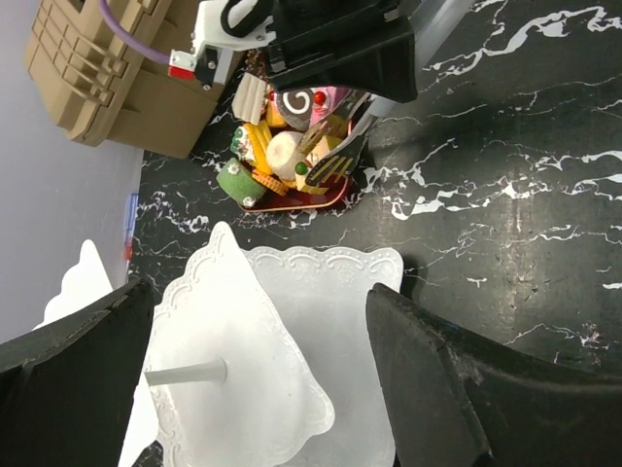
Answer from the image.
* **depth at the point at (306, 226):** 500 mm
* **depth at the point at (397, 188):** 440 mm
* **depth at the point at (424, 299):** 408 mm
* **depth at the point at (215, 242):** 378 mm
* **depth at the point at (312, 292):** 476 mm
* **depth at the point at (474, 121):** 406 mm
